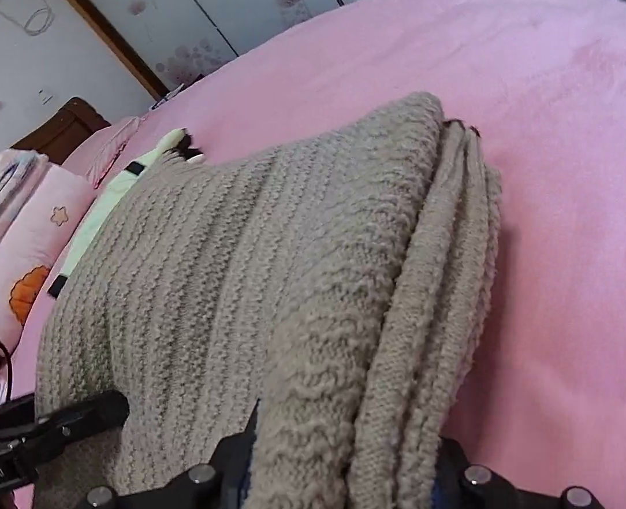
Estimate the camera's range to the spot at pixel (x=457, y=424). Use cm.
~13.2 centimeters
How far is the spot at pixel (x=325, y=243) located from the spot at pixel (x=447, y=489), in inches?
~3.0 inches
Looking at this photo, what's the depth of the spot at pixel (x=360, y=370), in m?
~0.080 meters
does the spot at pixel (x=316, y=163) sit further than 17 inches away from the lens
no
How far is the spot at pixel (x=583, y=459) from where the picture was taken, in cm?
~9.4 centimeters
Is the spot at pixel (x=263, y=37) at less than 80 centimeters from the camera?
no
